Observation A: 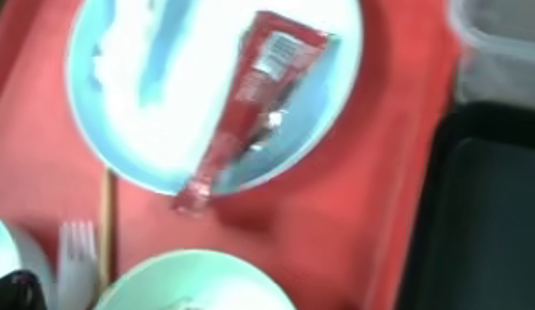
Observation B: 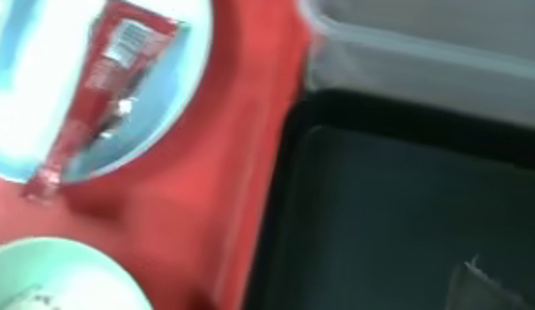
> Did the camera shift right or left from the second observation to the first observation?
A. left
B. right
A.
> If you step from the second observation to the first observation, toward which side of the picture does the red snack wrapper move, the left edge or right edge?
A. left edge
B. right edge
B.
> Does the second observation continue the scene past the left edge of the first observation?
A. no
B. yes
A.
